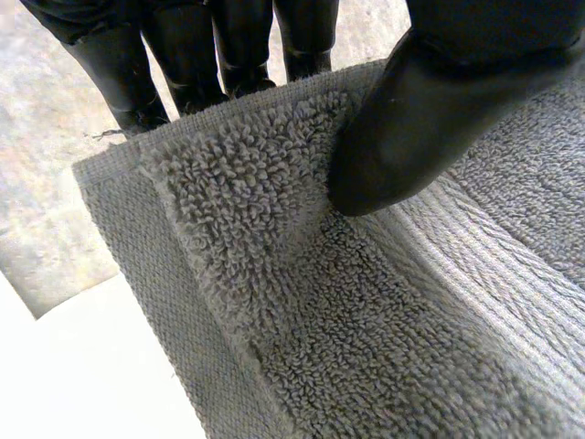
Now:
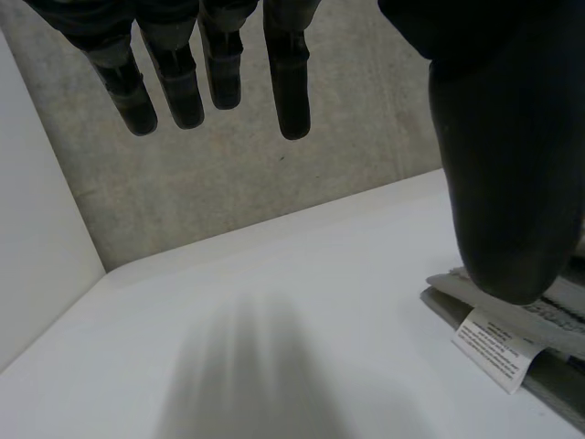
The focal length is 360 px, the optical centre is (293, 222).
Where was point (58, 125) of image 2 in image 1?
out of view
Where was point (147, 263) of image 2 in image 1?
[84, 300]
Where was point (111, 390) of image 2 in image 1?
out of view
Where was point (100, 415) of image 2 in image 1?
out of view
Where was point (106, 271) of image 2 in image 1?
[36, 317]
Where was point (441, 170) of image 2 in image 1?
hidden
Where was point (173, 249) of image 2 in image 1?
[111, 278]
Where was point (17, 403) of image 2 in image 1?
out of view
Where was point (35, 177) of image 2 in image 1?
out of view
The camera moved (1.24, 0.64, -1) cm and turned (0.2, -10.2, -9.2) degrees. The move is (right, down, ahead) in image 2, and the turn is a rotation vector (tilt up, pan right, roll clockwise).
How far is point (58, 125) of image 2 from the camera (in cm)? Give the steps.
In image 1: out of view, so can't triangulate
Estimated depth ≈ 58.0 cm
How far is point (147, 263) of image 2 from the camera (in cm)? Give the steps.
In image 1: (84, 300)
Lens distortion: small
With the camera's turn undone = (84, 300) rotated by (-0.2, 10.2, 9.2) degrees = (153, 268)
Disparity in x = 153 − 147 = 6 px, too small to triangulate
Estimated depth ≈ 59.2 cm
